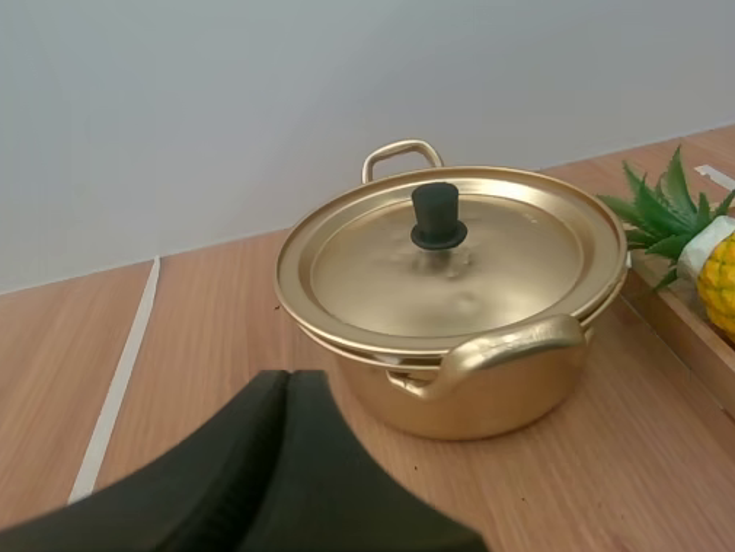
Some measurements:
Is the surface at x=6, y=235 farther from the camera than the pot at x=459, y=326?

yes

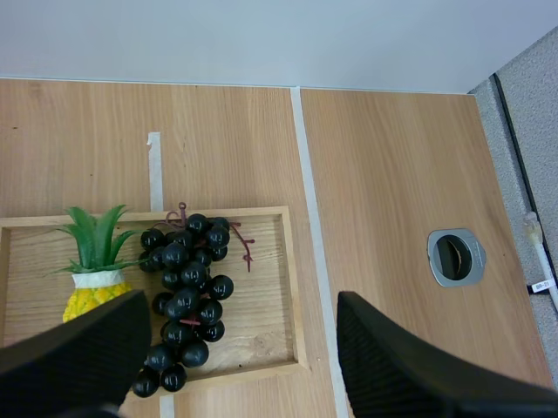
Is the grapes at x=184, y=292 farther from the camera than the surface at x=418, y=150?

no

